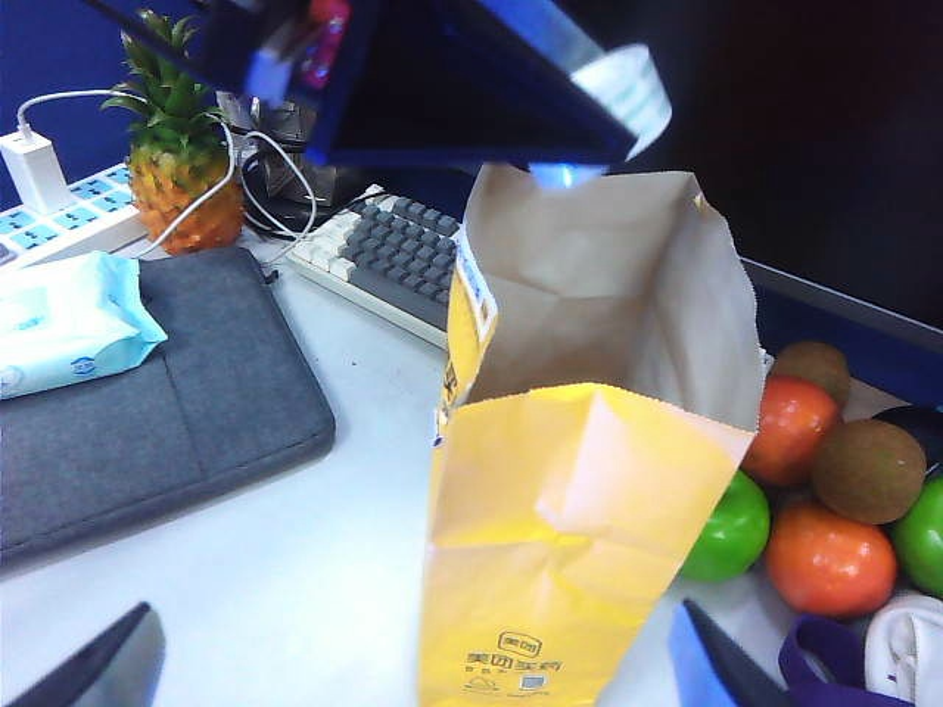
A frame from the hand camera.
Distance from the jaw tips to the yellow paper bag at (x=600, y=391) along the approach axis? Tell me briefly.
Approximately 10.6 cm.
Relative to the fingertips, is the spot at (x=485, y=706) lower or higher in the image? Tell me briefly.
In the image, the spot at (x=485, y=706) appears lower than the fingertips.
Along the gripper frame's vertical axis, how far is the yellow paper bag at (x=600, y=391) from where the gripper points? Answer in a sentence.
It's 3.5 cm down in the gripper's frame.
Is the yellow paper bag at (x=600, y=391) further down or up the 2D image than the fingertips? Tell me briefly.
The yellow paper bag at (x=600, y=391) is further up in the 2D image.
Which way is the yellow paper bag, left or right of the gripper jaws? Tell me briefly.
Going by the photo, right.
